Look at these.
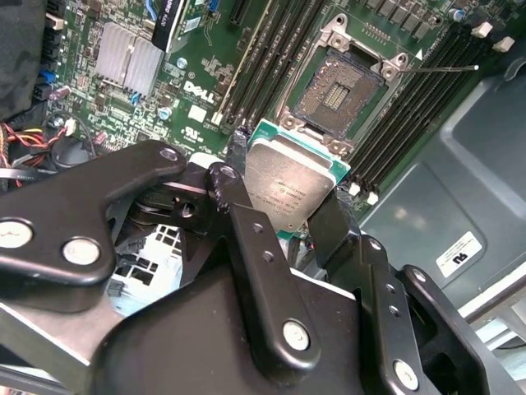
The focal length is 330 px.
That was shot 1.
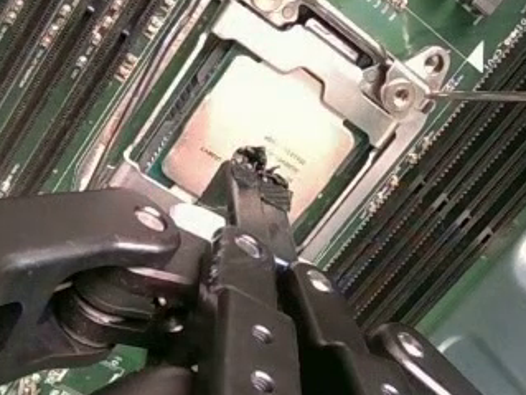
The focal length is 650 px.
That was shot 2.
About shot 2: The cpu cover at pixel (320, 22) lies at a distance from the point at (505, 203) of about 0.085 m.
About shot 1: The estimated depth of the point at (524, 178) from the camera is 0.189 m.
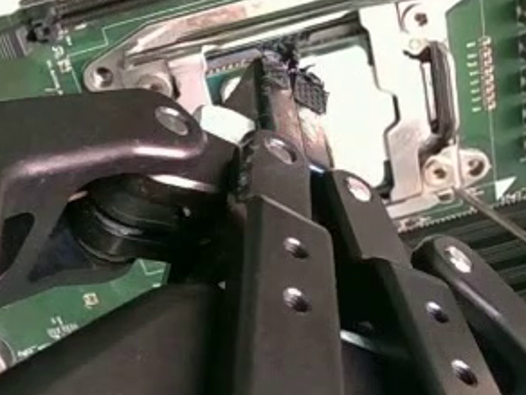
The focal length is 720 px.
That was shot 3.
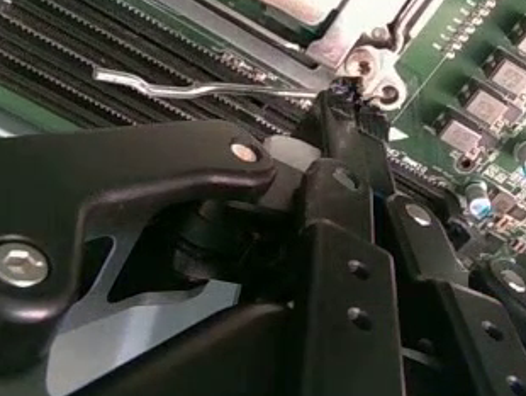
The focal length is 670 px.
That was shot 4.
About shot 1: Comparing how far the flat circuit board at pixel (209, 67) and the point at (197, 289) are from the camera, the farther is the flat circuit board at pixel (209, 67).
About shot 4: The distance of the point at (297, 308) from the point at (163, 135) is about 0.038 m.
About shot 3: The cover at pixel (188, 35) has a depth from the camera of 0.176 m.
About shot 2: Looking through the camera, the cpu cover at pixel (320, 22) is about 0.174 m away.
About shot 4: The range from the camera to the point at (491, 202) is 0.197 m.
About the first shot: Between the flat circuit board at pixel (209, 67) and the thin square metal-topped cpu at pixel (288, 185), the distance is 0.157 m.
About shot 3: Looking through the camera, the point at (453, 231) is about 0.222 m away.
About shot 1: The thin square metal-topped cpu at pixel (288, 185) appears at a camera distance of 0.147 m.
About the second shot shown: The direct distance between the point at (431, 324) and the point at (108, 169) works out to 0.120 m.
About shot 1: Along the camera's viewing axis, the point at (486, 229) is 0.194 m out.
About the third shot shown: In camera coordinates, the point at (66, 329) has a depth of 0.220 m.
